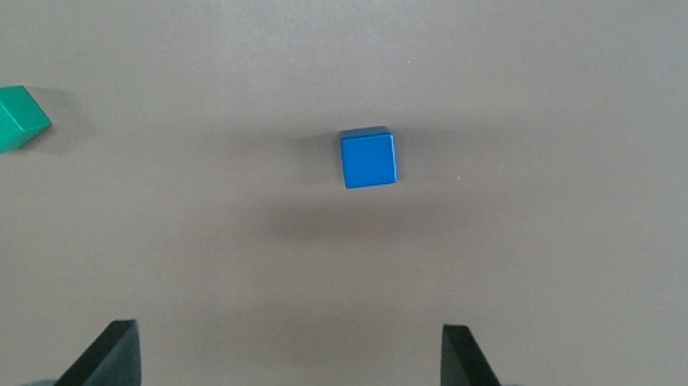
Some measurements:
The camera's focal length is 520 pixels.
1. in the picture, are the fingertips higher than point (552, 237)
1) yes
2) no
2
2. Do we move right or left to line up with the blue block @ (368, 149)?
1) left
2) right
2
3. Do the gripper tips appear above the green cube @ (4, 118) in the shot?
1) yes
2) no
2
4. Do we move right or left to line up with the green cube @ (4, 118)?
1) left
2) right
1
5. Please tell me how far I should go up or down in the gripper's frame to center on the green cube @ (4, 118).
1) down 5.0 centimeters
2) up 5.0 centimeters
2
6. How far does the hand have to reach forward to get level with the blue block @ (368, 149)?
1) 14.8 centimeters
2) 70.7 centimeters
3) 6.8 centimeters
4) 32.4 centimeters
4
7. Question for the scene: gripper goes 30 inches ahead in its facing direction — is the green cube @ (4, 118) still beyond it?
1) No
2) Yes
1
